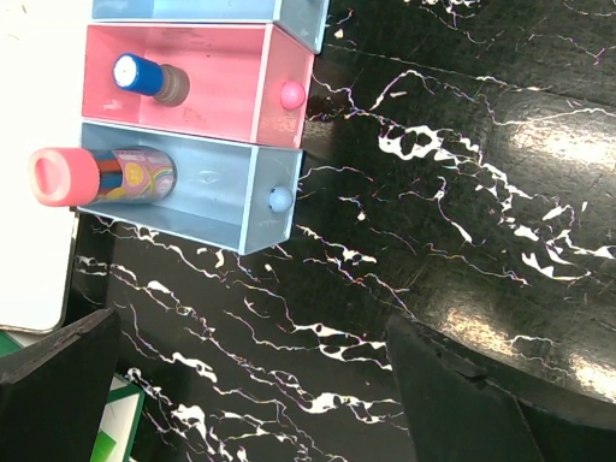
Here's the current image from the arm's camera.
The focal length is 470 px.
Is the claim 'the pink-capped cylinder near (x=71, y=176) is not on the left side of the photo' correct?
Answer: no
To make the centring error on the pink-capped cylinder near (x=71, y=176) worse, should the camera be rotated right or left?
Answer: right
